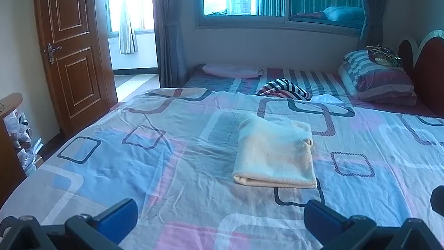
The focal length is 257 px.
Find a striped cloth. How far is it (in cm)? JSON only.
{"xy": [283, 89], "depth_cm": 137.9}
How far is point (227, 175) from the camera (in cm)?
56.5
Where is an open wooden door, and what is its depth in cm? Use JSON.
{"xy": [70, 52], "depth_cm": 209.8}
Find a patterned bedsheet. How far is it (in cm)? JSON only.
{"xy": [159, 168], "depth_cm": 57.6}
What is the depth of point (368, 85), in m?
1.606
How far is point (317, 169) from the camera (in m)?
0.580
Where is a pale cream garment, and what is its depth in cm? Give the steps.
Location: (275, 153)
Edges: (237, 148), (311, 151)
Span in pixels = √((311 − 237)² + (151 − 148)²) = 74 px
Physical span ≈ 17.6 cm
Distance from the camera = focal length × physical span ÷ span in pixels = 257 × 17.6 ÷ 74 = 61.1 cm
